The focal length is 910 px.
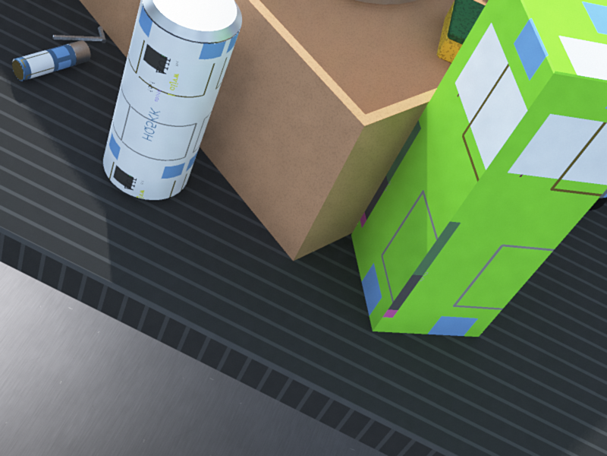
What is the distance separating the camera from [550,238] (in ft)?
1.625

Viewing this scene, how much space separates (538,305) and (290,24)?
285 mm

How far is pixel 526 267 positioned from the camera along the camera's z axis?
51.6 cm

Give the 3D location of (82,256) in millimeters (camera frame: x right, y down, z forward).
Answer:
(-125, 16, 514)

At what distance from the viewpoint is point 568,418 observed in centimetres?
55.5

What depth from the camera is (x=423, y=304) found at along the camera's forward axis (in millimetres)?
531

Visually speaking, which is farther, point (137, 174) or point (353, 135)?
point (137, 174)

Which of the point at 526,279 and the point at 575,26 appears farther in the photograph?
the point at 526,279

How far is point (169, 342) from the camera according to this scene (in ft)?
1.725

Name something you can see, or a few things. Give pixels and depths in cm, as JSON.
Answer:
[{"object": "hex key", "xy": [83, 38], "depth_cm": 62.1}, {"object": "battery", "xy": [51, 60], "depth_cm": 58.4}, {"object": "can", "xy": [168, 93], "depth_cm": 48.4}]

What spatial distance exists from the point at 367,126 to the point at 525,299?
7.84 inches

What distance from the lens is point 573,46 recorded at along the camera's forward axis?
0.412 m

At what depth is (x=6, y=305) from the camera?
1.461m

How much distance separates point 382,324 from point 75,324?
103.0 centimetres

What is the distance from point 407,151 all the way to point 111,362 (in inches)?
40.85

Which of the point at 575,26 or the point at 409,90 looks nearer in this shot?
the point at 575,26

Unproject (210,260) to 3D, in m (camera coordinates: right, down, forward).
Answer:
(-0.055, 0.019, 0.541)

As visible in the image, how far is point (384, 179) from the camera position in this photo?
0.550 metres
